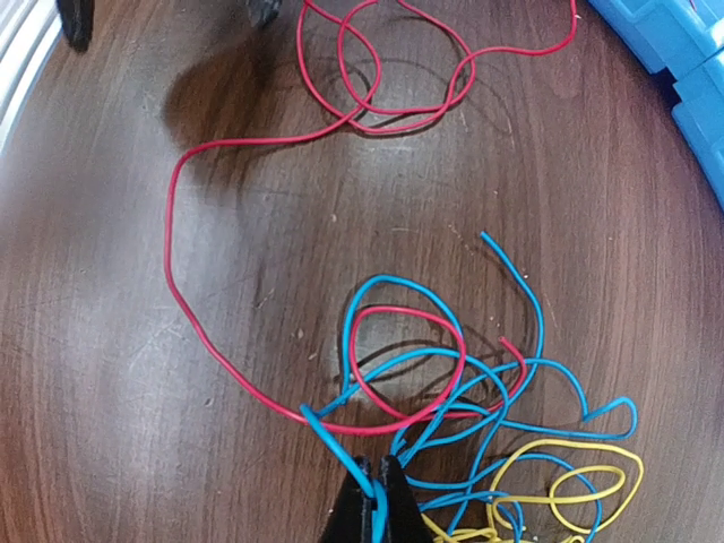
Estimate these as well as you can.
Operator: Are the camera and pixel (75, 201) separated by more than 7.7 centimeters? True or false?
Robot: True
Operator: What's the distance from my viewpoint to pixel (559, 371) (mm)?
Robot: 140 millimeters
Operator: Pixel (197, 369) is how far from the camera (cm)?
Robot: 12.3 centimeters
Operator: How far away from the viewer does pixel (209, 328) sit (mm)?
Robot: 126 millimeters
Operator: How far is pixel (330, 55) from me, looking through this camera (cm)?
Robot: 14.7 centimeters
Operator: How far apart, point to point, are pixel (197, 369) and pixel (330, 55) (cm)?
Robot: 13.6 centimeters
